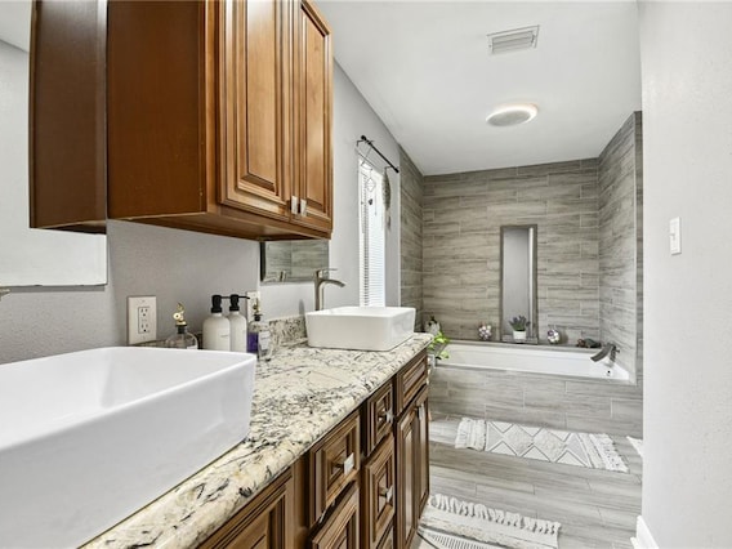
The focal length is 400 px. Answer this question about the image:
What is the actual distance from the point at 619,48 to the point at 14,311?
278 centimetres

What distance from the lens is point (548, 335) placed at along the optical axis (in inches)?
168

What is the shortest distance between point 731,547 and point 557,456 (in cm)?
174

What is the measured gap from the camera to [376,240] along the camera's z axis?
10.00 feet

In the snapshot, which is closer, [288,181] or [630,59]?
[288,181]

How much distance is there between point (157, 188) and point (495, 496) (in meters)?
2.26

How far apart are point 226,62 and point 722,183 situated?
1.31 metres

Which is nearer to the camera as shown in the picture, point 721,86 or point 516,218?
point 721,86

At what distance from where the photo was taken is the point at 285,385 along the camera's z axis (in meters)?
1.02

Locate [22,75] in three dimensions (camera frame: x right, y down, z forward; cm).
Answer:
(-71, -41, 81)

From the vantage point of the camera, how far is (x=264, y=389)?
988 millimetres

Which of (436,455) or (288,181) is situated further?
(436,455)

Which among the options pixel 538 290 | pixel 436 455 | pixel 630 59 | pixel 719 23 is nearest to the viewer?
pixel 719 23

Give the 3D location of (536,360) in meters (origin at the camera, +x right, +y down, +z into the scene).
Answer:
(1.79, 0.90, 4.16)

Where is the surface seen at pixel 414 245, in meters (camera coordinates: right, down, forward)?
(0.53, -0.32, 4.35)

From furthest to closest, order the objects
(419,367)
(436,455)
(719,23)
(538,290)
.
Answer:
(538,290) > (436,455) > (419,367) > (719,23)

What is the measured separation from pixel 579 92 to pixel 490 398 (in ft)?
7.79

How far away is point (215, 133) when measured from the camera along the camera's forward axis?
88cm

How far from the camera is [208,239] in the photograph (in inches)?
51.3

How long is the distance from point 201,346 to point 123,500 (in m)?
0.81

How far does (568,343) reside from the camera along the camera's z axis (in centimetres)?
423

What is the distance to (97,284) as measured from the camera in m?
0.94

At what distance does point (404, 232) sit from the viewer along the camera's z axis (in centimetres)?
382
